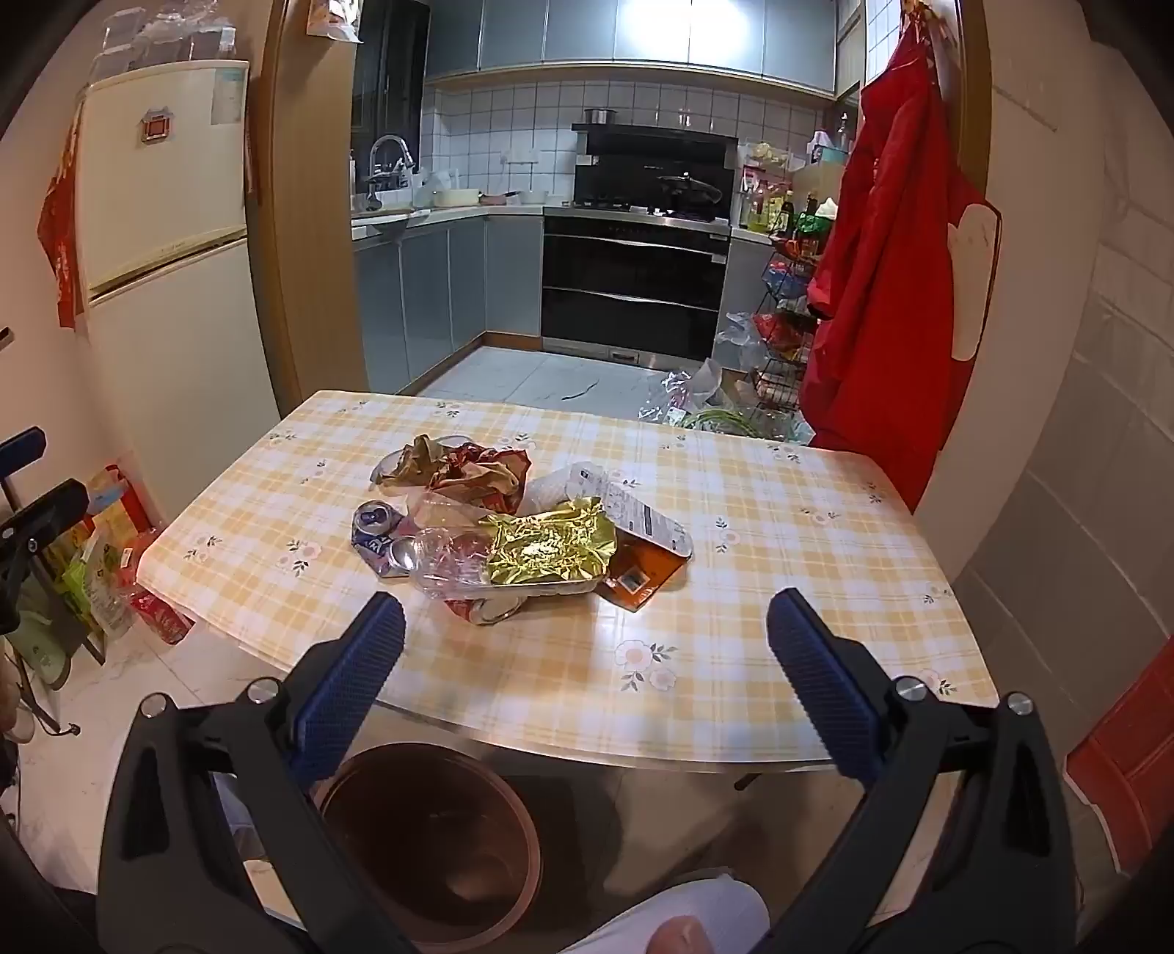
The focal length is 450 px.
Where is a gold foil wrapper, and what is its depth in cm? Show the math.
Pixel: (569, 544)
Opposite edges: (490, 549), (615, 535)
Span in pixels = √((615 - 490)² + (549 - 535)²) = 126 px
Physical span ≈ 12.3 cm
Depth = focal length × physical span / span in pixels = 450 × 12.3 / 126 = 43.9 cm
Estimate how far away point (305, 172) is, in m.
0.826
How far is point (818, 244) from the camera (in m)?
1.242
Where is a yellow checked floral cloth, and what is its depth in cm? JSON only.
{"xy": [580, 677], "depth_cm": 40.7}
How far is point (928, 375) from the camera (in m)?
0.608
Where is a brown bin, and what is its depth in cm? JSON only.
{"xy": [442, 839], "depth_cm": 46.9}
